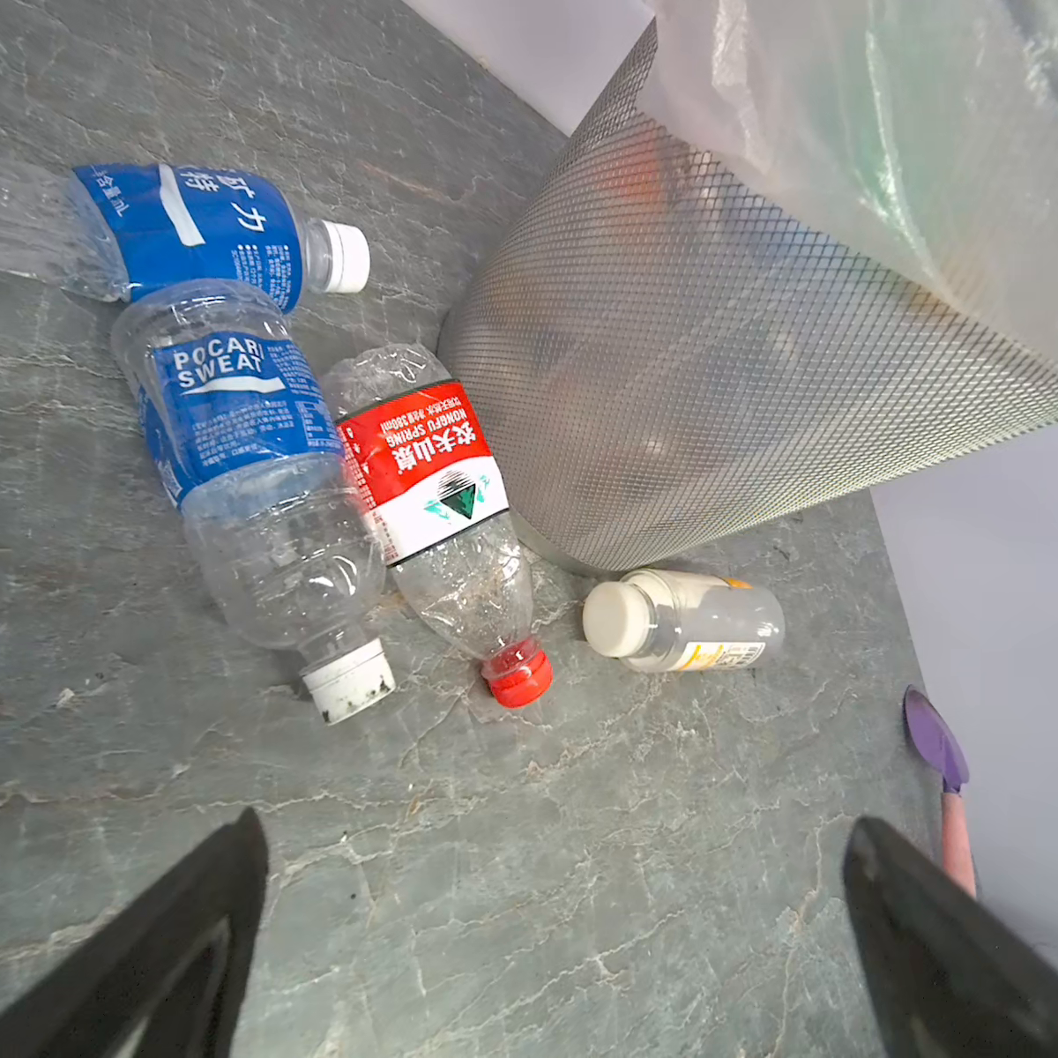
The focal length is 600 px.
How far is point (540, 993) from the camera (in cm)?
27.3
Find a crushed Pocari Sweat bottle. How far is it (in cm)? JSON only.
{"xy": [237, 424], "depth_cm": 21.3}
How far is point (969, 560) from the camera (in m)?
0.745
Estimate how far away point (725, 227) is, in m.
0.210
